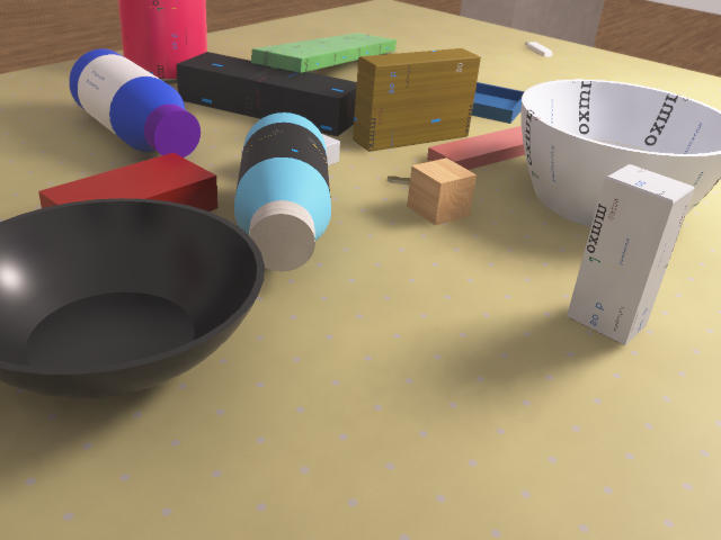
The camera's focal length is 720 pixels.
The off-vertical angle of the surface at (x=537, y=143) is 14°.
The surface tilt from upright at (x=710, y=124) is 10°.
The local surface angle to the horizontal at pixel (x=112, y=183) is 0°.
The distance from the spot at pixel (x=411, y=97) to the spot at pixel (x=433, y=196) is 11.0 centimetres.
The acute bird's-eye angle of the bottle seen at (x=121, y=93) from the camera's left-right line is 51°.
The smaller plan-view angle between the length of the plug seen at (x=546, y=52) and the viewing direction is 21°.
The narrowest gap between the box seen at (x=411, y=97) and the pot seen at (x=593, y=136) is 5.5 centimetres.
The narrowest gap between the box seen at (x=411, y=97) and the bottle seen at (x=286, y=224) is 6.9 centimetres.
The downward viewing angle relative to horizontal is 32°.
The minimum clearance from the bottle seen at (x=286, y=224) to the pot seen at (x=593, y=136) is 11.5 centimetres.
